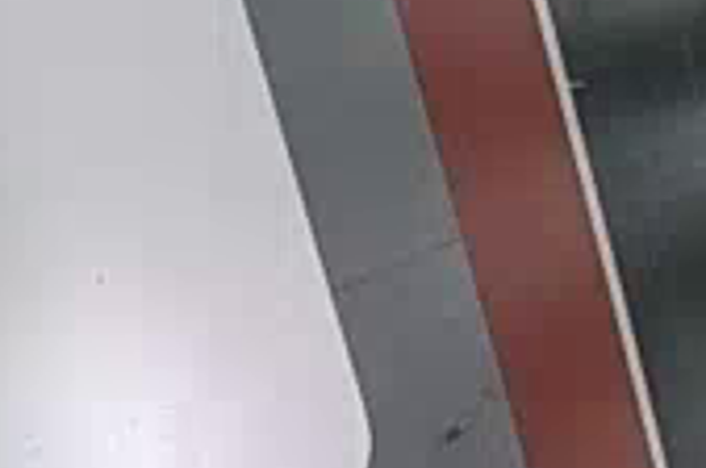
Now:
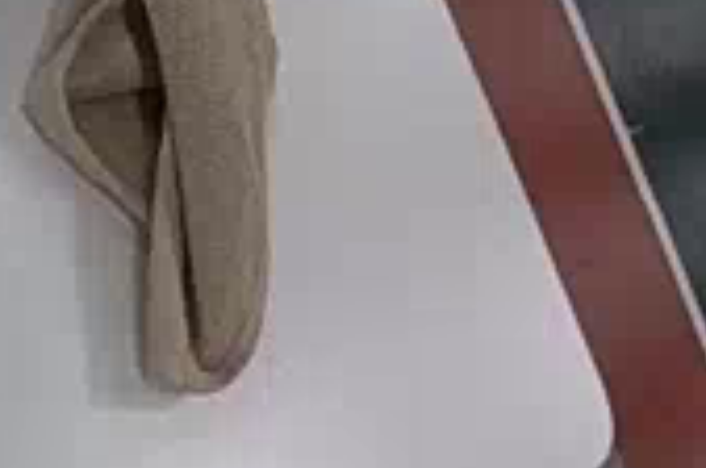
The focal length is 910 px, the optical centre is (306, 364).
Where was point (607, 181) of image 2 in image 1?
[539, 136]
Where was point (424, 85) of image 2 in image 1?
[182, 69]
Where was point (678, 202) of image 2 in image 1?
[612, 163]
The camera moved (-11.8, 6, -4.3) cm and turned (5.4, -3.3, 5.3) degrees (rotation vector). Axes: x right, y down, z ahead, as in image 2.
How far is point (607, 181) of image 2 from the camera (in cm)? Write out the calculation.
Match in image 1: (539, 136)
Lens distortion: small
Corrected for the turn = (539, 136) rotated by (-5.4, 3.3, -5.3) degrees = (572, 200)
Shift in x = 572 - 607 = -35 px
Pixels from centre = 572 - 306 = 266 px
Depth = (focal length · move right - pixels from centre · move ahead) / shift = (910 · (-11.8) - 266 · (-4.3)) / (-35) = (-10738 - (-1143.8)) / (-35) = -9594.2 / (-35) = 274.1 cm
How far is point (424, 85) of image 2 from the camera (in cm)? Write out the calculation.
Match in image 1: (182, 69)
Lens distortion: small
Corrected for the turn = (182, 69) rotated by (-5.4, 3.3, -5.3) degrees = (215, 173)
Shift in x = 215 - 424 = -209 px
Pixels from centre = 215 - 306 = -91 px
Depth = (focal length · move right - pixels from centre · move ahead) / shift = (910 · (-11.8) - (-91) · (-4.3)) / (-209) = (-10738 - 391.3) / (-209) = -11129.3 / (-209) = 53.3 cm
